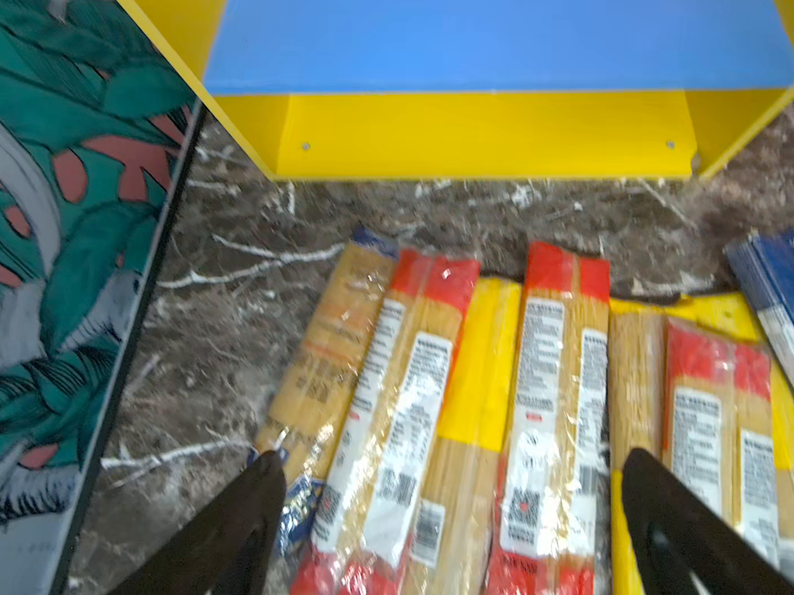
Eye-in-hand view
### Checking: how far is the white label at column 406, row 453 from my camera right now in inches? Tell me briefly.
Measured from the camera, the white label at column 406, row 453 is 12.1 in away.

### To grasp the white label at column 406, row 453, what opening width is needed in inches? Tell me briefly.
The real-world width of the white label at column 406, row 453 is close to 1.4 in.

